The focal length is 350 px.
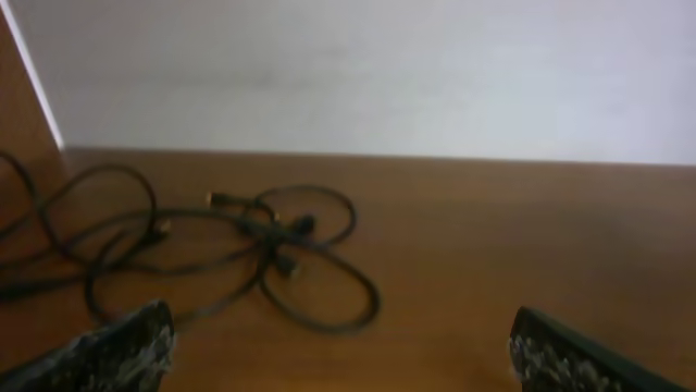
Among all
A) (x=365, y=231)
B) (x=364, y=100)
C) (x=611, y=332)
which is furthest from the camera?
(x=364, y=100)

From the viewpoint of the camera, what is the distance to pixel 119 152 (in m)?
0.626

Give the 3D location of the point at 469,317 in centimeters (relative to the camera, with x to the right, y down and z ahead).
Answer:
(10.8, 10.9, 31.7)

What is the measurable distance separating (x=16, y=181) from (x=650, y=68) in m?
0.981

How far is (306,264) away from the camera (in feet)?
1.239

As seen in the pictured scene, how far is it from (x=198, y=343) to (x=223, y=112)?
42.6 cm

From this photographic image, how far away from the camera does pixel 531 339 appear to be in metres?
0.087

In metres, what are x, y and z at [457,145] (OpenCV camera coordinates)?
(0.189, -0.089, 0.616)

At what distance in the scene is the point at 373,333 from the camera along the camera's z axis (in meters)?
0.302

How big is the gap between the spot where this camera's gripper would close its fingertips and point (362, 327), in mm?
227

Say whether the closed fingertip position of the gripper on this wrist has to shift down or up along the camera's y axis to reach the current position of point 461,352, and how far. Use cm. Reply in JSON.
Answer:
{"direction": "down", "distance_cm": 9.3}

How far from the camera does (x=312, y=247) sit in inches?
15.76

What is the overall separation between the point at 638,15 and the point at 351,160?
18.45 inches

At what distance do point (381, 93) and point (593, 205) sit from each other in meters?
0.353

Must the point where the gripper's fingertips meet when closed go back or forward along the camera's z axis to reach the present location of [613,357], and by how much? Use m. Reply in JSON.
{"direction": "back", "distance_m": 0.029}

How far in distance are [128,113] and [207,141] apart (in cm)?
14.1

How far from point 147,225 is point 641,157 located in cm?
78.3

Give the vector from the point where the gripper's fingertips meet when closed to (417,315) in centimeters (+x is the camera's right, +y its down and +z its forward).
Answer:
(6.3, 7.3, 22.4)

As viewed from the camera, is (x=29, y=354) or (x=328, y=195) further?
(x=328, y=195)

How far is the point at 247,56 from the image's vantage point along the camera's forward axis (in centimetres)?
56.0

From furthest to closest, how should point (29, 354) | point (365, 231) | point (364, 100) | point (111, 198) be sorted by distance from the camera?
point (364, 100), point (111, 198), point (365, 231), point (29, 354)

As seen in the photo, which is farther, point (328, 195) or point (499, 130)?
point (499, 130)

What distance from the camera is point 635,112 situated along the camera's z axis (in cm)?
57.0

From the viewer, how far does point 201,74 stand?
0.578m

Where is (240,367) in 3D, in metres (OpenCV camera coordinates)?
(-0.083, 0.132, 0.271)

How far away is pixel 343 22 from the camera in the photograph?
1.732ft

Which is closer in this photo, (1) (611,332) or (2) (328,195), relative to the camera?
(1) (611,332)
